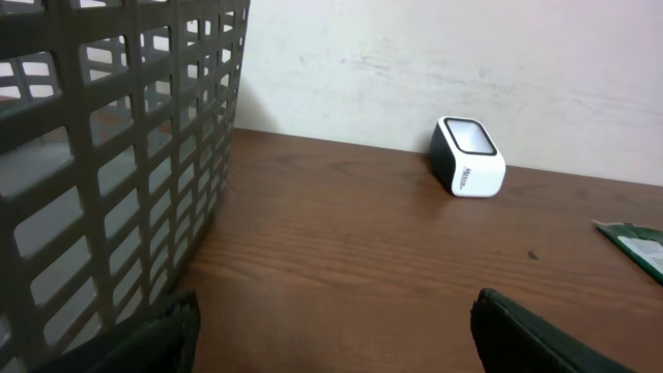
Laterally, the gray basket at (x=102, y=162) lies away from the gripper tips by 9 cm left.
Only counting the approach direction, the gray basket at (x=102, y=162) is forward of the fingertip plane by 5 cm.
